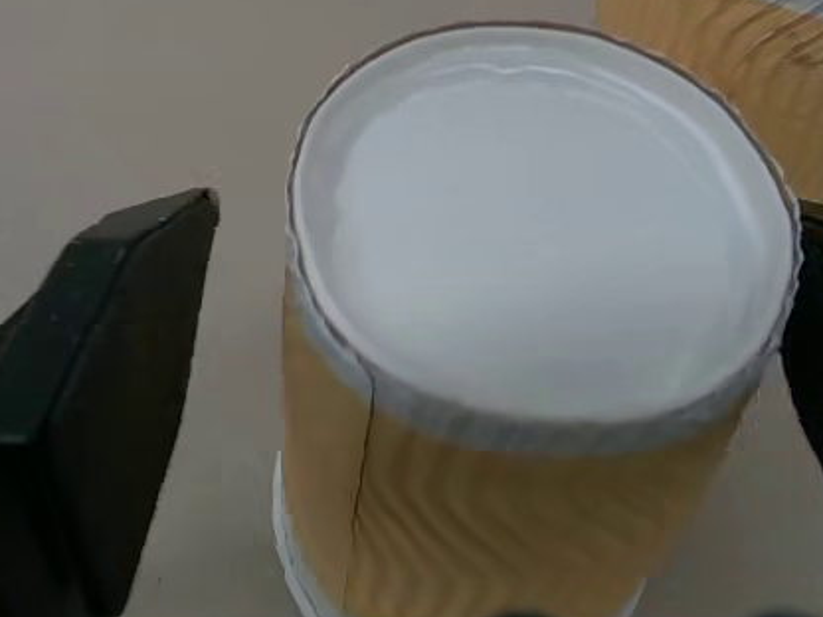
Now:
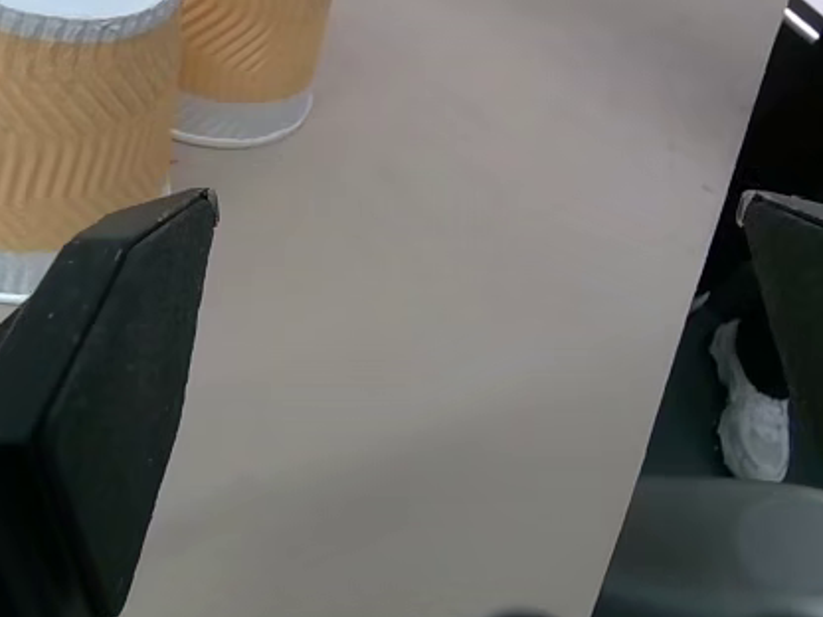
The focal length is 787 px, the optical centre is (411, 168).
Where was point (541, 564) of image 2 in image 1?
out of view
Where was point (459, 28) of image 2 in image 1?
out of view
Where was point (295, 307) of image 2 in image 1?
out of view
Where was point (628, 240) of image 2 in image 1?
out of view
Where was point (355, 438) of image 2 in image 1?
out of view
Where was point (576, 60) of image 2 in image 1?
out of view
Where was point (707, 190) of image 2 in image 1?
out of view
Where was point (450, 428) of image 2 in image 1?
out of view
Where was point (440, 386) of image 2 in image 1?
out of view
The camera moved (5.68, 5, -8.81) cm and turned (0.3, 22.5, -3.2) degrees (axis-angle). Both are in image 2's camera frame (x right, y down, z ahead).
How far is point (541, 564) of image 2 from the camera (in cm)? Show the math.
Same point in image 1: out of view, so can't triangulate
Depth ≈ 19.6 cm
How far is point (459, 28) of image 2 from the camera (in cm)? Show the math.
Same point in image 1: out of view, so can't triangulate
Depth ≈ 35.0 cm
